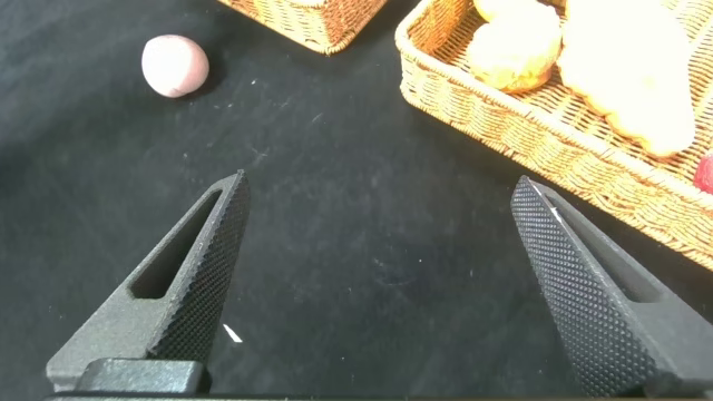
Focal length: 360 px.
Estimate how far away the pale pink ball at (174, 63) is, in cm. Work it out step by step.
True size: about 6.8 cm
Edges: (146, 78), (201, 50)
Size in pixels = sqrt((201 - 146)^2 + (78 - 50)^2) = 62 px
Depth = focal length * true size / size in pixels = 360 * 6.8 / 62 = 39.5 cm
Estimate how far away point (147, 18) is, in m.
0.494
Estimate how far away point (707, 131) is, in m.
0.289
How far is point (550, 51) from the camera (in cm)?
29.7
